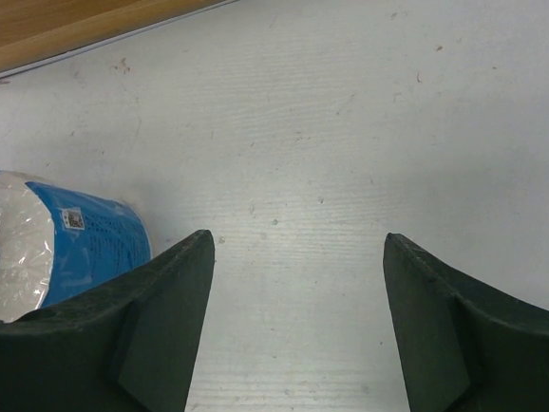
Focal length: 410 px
the roll at 66,237 offset from gripper (L/R) (centimetres; use signs: + is right): -13.1
the roll at 66,237 offset from the gripper tips along pointing direction (centimetres): 4.5
